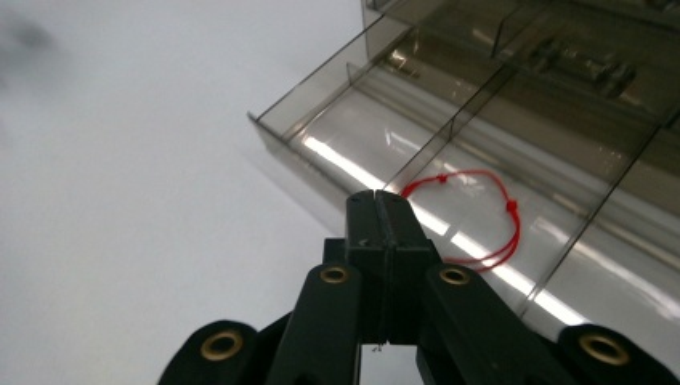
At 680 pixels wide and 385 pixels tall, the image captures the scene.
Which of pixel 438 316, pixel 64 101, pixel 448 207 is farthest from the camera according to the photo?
pixel 64 101

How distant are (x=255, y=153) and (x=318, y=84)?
6.2 cm

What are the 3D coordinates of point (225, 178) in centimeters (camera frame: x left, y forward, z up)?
(6.4, 19.6, 0.8)

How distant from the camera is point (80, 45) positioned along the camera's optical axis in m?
0.303

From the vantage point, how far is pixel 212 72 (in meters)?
0.250

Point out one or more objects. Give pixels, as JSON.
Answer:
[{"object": "red string bracelet", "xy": [480, 217]}]

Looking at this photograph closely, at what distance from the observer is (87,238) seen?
0.191 m

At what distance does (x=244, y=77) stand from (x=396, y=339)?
8.41 inches

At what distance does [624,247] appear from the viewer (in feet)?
0.469

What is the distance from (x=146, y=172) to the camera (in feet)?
0.685

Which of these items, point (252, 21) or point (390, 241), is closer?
point (390, 241)

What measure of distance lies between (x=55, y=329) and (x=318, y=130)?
16.4 centimetres

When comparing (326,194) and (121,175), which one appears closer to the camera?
(326,194)

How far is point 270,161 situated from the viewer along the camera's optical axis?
0.647 ft

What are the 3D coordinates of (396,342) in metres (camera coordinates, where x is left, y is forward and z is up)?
(-0.013, 0.077, -0.033)

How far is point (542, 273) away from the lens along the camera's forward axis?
142 millimetres

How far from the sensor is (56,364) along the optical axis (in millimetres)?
156

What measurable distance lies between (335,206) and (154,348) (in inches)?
4.07
